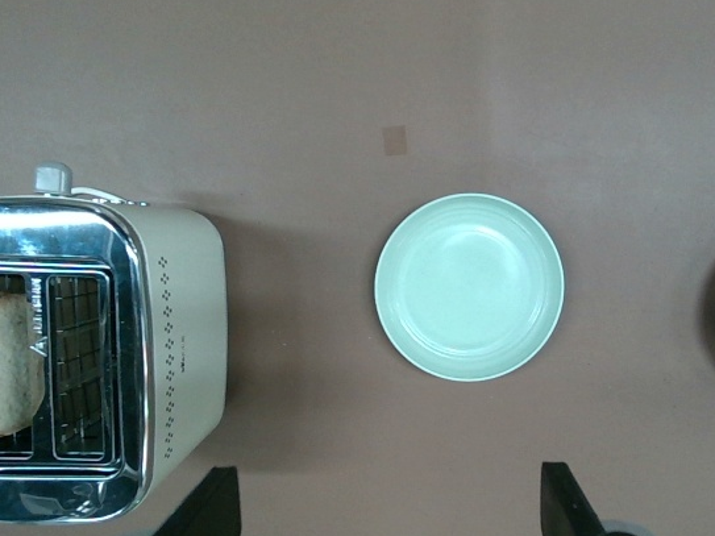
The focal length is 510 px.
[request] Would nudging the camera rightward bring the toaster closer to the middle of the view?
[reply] No
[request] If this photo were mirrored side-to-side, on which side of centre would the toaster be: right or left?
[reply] Right
